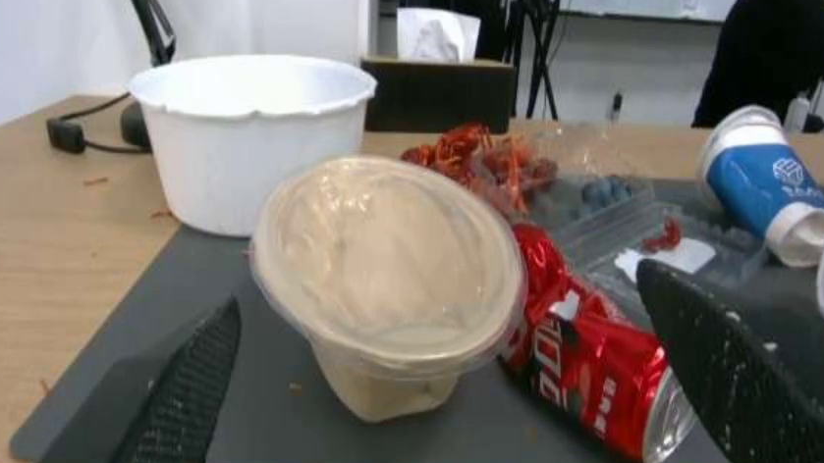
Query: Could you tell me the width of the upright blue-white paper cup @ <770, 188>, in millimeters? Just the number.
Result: 82
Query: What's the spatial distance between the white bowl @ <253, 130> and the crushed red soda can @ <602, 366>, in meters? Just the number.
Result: 0.276
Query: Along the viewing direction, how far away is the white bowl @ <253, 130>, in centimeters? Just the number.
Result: 37.2
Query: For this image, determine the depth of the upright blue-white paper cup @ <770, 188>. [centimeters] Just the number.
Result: 44.6
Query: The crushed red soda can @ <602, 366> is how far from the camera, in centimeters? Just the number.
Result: 23.6
